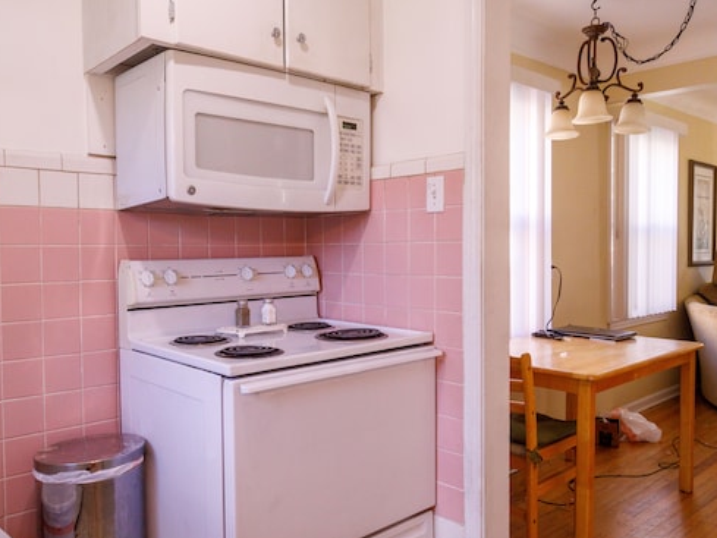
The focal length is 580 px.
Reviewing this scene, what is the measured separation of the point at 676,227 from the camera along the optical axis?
4.96 metres

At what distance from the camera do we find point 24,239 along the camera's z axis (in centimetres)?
166

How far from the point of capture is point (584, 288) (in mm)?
3914

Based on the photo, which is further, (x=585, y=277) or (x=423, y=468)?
(x=585, y=277)

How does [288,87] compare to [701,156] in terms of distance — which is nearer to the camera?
[288,87]

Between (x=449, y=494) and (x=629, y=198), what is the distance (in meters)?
3.24

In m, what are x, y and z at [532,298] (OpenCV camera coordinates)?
(1.00, 0.17, 3.39)

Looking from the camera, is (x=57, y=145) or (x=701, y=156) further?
(x=701, y=156)

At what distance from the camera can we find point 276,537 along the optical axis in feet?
4.75

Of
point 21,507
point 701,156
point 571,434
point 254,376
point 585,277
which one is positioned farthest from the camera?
point 701,156

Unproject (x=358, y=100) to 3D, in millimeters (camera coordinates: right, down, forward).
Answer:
(-1, -567, 1959)

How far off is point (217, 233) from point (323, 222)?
40 cm

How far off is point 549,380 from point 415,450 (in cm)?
96

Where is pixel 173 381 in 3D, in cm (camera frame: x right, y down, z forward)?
(-50, 30, 156)

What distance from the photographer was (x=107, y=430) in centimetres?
184

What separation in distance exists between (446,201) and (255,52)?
71 cm

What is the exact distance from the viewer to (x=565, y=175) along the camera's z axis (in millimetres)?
3749

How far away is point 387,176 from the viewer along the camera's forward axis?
1.96m

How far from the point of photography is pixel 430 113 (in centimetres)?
185

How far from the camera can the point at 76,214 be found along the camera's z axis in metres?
1.75

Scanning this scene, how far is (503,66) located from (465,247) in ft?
1.81

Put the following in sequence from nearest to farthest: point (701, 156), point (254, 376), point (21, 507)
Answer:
1. point (254, 376)
2. point (21, 507)
3. point (701, 156)

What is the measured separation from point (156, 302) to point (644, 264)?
387 cm
